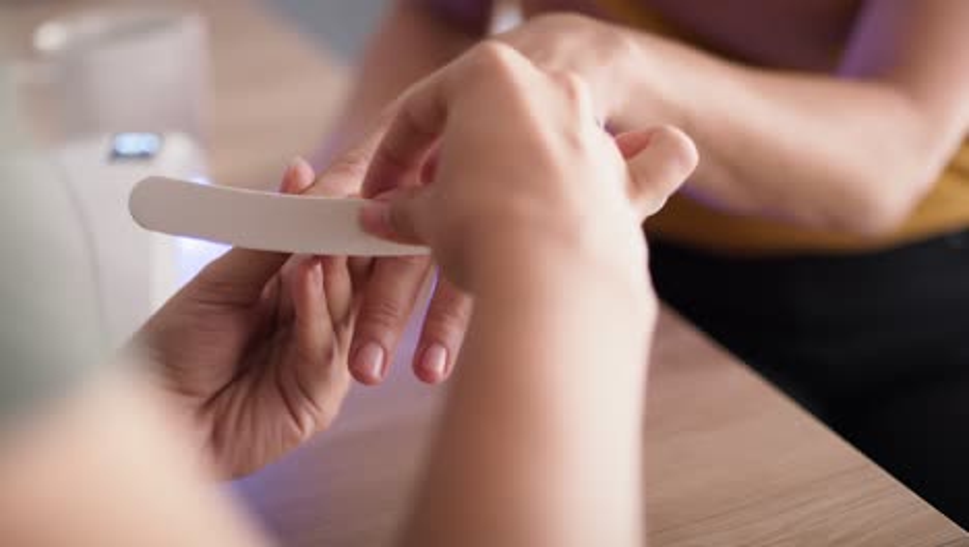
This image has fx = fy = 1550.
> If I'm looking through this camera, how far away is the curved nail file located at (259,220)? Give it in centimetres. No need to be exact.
66 cm
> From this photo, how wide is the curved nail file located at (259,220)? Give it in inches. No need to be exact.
1 in
